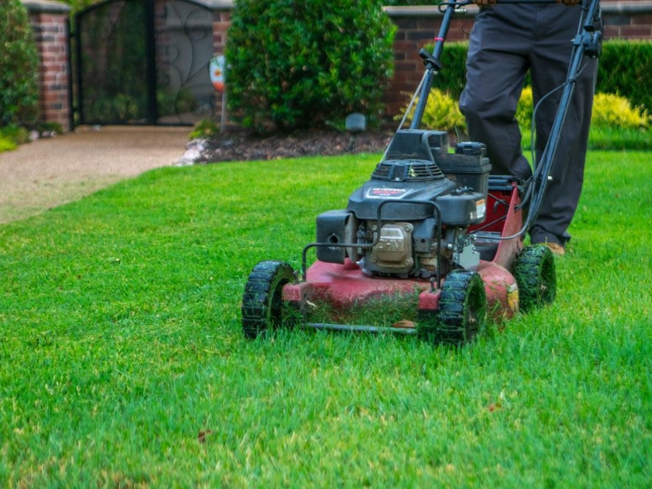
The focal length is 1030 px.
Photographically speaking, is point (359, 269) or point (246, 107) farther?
point (246, 107)

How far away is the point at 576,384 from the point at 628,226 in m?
3.07

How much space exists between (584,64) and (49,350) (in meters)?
2.93

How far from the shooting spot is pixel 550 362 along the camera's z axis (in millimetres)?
3210

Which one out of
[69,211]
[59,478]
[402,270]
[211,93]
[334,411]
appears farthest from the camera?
[211,93]

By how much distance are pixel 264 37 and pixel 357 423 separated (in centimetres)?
758

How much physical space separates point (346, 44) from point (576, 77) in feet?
17.9

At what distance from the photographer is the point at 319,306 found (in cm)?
367

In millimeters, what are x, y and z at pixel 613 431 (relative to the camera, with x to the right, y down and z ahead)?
(738, 480, 2647)

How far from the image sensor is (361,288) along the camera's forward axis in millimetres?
3632

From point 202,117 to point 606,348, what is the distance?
10.2 meters

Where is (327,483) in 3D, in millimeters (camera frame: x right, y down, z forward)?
(3, 553, 2387)

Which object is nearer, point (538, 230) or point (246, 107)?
point (538, 230)

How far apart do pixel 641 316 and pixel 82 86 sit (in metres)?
9.70

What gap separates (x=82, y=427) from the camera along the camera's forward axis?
2747 mm

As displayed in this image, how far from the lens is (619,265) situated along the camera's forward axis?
479 centimetres

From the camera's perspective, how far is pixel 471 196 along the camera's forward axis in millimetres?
3670

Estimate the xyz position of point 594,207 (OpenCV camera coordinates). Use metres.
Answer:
(1.69, -0.23, 6.48)

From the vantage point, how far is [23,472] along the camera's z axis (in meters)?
2.47

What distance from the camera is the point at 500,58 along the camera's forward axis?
4.85 m

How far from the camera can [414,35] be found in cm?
1103

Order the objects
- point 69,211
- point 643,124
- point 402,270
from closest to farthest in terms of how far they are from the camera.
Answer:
point 402,270 < point 69,211 < point 643,124

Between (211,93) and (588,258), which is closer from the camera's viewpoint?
(588,258)
